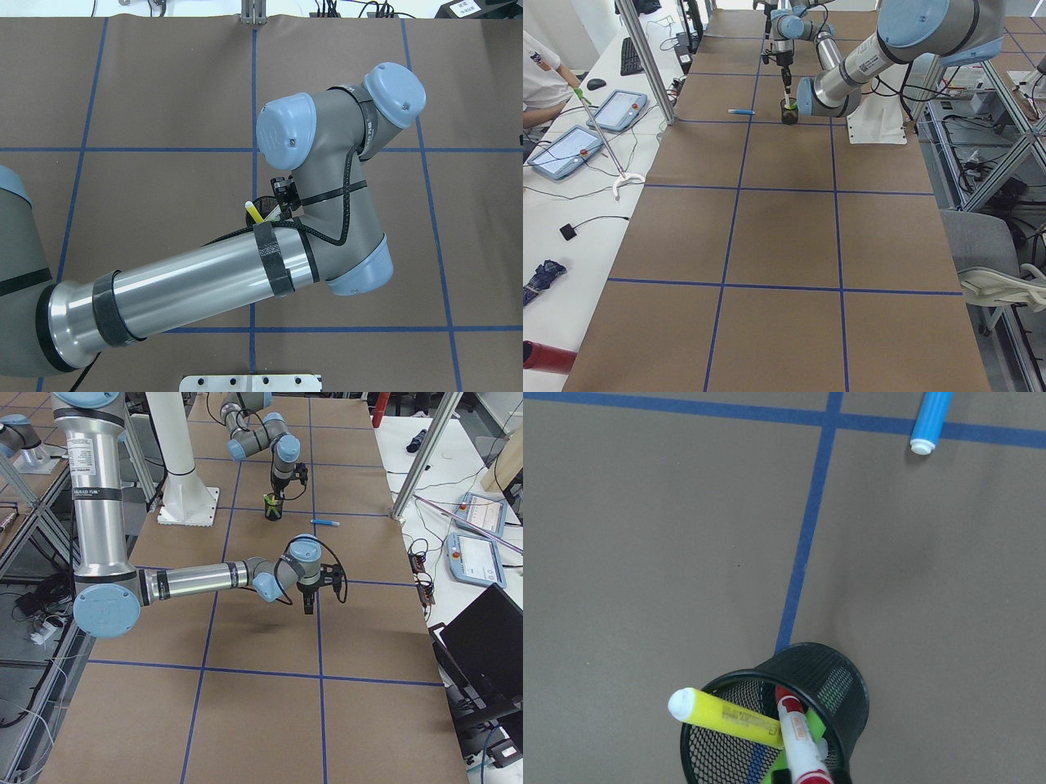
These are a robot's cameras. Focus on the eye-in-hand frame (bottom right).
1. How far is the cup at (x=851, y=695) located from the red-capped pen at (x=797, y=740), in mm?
78
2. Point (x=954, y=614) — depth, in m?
0.242
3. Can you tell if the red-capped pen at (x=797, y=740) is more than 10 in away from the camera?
no
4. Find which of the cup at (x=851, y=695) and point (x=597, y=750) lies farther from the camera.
point (x=597, y=750)
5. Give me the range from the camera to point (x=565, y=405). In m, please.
0.342
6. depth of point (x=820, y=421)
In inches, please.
10.4
